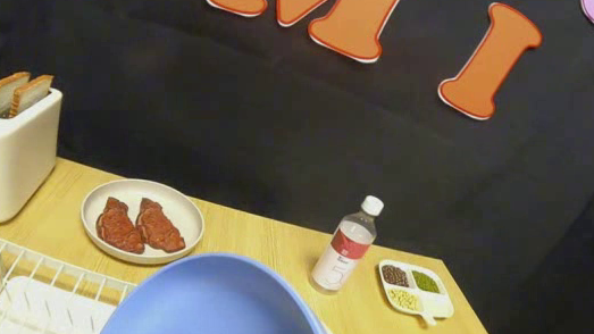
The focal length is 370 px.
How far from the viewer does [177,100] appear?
67.2 centimetres

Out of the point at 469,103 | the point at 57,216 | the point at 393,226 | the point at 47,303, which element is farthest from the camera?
the point at 393,226

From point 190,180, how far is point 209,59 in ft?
0.915

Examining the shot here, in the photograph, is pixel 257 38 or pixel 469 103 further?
pixel 469 103

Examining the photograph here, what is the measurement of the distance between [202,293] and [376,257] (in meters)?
0.551

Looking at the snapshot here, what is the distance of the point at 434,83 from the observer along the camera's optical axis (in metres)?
0.681

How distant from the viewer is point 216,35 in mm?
625

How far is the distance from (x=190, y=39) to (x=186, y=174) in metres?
0.306

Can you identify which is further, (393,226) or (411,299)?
(393,226)

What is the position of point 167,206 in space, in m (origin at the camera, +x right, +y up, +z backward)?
(-0.217, -0.070, -0.591)

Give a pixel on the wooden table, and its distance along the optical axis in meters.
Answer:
[272,238], 0.641 meters

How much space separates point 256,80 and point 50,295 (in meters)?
0.520

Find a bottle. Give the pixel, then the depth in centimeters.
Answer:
[346, 243], 50.7 centimeters

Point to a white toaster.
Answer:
(1,152)

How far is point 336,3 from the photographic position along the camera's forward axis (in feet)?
1.992

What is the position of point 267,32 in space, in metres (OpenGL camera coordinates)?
(-0.058, 0.277, -0.627)

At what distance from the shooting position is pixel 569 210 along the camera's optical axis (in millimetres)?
778

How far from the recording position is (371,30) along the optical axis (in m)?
0.631

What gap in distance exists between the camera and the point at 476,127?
72.5 cm

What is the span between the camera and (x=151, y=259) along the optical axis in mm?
447
